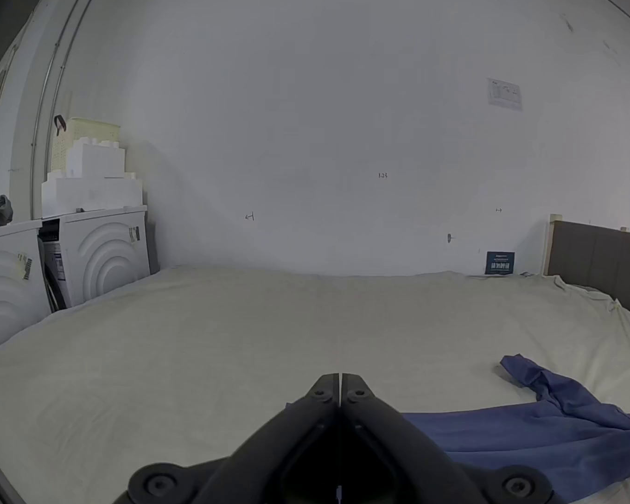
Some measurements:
Query: Distance from camera to the surface at x=136, y=169: does it exceed 80 cm? True or false?
Result: True
Query: How much distance separates the camera from the surface at x=138, y=437?
Result: Around 27.2 cm
Query: Would you say the surface at x=141, y=87 is behind the surface at x=504, y=137, depth-wise, from the camera's view? True or false?
Result: True
Query: Quick one: depth of the surface at x=476, y=263?
Result: Around 114.7 cm
Query: Which one is closer to the lens, the surface at x=478, y=430 or the surface at x=342, y=185, in this image?
Result: The surface at x=478, y=430
